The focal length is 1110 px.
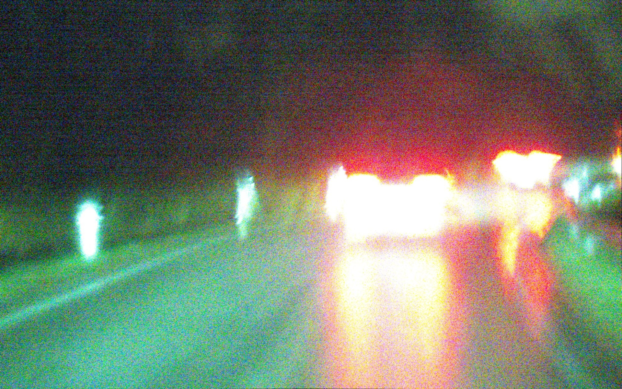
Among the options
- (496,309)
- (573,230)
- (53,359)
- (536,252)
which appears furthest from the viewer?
(573,230)

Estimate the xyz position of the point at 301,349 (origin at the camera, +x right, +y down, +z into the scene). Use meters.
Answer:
(-0.06, 1.26, 8.87)

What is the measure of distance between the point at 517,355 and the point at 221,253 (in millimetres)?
8141

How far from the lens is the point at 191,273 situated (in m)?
14.1

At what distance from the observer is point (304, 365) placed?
8127 millimetres

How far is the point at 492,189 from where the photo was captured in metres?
41.6

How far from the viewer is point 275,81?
42.1 metres

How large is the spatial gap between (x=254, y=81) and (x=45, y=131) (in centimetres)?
1957

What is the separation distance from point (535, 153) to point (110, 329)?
1308 inches

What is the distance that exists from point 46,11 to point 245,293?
13.8 m

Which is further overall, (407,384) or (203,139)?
(203,139)

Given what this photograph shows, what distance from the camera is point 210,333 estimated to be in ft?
31.2

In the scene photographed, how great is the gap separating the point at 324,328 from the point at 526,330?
1.83 metres

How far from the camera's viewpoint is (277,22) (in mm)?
40927

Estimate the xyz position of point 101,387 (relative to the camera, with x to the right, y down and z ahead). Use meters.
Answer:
(-1.38, 1.29, 7.37)

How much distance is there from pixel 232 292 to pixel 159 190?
55.5 ft

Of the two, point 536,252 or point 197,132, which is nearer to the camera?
point 536,252

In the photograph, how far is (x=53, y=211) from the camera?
969 inches

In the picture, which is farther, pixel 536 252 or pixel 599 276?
pixel 536 252

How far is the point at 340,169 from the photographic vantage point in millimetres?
34864

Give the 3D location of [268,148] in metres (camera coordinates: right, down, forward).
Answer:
(-1.50, -1.54, 41.37)

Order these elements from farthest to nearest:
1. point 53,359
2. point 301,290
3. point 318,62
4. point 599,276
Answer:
point 318,62 → point 599,276 → point 301,290 → point 53,359

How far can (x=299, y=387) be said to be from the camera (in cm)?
746
